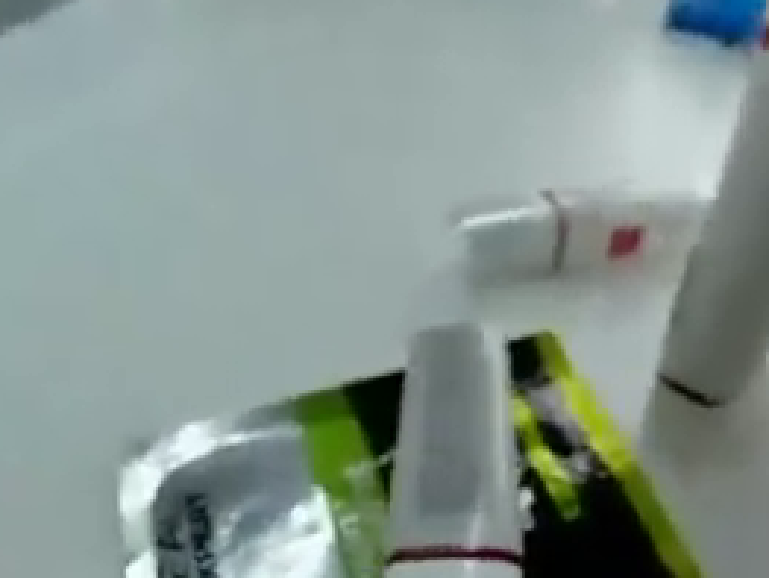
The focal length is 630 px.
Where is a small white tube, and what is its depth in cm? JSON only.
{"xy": [456, 567], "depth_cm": 12.2}
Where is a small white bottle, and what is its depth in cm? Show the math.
Location: (559, 230)
Endpoints: (577, 191), (585, 270)
Span in pixels = sqrt((585 - 577)^2 + (270 - 191)^2) = 79 px
Real span ≈ 3.3 cm
Depth = focal length * real span / span in pixels = 630 * 3.3 / 79 = 26.3 cm
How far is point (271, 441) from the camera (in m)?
0.194
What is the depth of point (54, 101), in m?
0.421
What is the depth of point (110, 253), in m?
0.268
